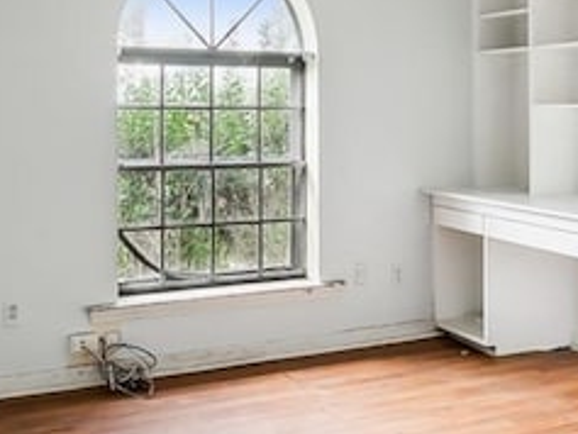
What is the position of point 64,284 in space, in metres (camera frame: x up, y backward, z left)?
(-0.30, -3.53, 1.05)

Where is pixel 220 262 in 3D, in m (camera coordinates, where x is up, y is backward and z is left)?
(-0.22, -4.08, 0.37)

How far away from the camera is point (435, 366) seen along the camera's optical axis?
4.13 meters

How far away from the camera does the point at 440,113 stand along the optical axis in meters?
4.52

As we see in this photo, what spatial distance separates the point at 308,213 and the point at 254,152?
46 centimetres

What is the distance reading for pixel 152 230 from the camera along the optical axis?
3858 mm

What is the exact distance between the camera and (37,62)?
3.33 meters

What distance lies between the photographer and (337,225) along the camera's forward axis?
4253 millimetres

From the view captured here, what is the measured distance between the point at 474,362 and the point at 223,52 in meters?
2.07

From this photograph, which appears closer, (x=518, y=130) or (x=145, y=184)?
(x=145, y=184)

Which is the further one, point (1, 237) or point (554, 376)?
point (554, 376)

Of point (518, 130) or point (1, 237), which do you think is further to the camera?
point (518, 130)

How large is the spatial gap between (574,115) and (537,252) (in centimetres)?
79

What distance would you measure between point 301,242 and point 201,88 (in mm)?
1037

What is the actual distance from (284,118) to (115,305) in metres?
1.37

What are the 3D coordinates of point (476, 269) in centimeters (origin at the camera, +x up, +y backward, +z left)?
(-28, -473, -108)

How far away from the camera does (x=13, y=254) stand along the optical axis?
11.1 feet

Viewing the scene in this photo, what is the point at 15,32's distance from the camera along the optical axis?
3.27m

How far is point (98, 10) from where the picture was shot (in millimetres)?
3435

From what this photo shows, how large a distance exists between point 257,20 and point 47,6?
1.18 metres

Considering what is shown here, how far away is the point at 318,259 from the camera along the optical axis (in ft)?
13.9
